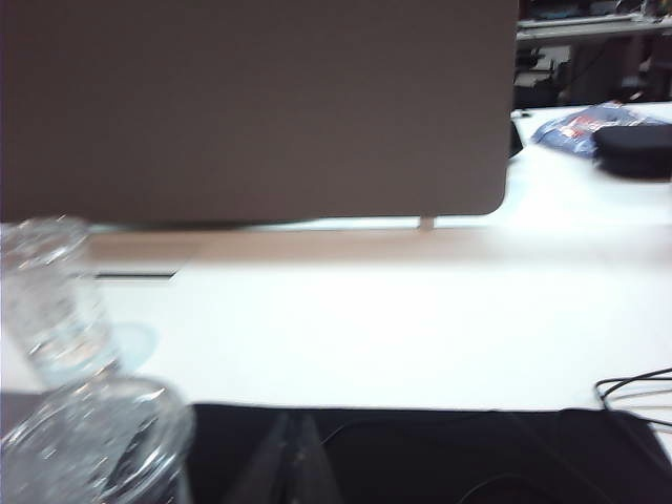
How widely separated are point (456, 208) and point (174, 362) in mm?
414

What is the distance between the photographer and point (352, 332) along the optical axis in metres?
0.483

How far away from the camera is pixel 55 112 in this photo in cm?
65.8

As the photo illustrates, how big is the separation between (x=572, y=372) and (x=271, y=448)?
389 mm

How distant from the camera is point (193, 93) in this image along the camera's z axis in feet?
2.046

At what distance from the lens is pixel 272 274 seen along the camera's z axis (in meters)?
0.607

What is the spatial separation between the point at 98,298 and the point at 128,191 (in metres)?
0.337

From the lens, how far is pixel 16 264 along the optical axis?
1.138ft

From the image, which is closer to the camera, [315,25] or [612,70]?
[315,25]

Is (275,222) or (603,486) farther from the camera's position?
(275,222)

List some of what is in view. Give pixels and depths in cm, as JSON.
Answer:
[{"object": "coffee cup", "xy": [96, 446], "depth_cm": 22.8}]

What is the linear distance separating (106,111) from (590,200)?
0.716m

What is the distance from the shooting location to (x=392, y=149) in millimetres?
630

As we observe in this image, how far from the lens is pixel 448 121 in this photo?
1.978 feet

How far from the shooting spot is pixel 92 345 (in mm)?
416

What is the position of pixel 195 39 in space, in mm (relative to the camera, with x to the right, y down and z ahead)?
(-180, -259, 590)

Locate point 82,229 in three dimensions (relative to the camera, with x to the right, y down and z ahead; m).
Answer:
(-0.213, -0.017, 0.394)

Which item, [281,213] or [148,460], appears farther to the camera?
[281,213]
